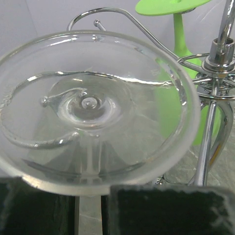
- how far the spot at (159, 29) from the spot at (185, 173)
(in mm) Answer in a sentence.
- The spot at (159, 29) and the spot at (185, 173) sit about 375 mm from each other.
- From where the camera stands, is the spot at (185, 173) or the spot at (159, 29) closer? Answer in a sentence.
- Depth-wise, of the spot at (185, 173) and the spot at (159, 29), the nearer is the spot at (185, 173).
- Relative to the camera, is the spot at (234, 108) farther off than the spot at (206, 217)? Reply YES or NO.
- YES
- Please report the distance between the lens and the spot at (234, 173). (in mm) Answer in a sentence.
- From the look of it, the spot at (234, 173) is 428 mm from the camera.
